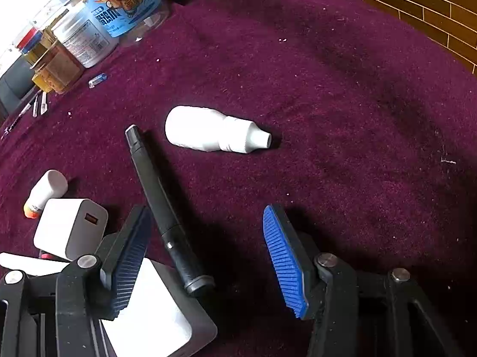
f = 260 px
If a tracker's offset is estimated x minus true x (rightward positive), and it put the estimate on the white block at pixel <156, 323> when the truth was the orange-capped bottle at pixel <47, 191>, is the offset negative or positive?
Positive.
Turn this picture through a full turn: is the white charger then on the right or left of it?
Left.
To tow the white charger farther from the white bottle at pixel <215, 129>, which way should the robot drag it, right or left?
Left.
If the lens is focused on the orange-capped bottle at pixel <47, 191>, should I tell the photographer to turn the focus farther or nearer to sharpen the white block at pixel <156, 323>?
Nearer.
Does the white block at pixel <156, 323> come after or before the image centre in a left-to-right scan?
Before.
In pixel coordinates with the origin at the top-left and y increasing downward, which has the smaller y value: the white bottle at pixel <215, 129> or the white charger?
The white bottle.
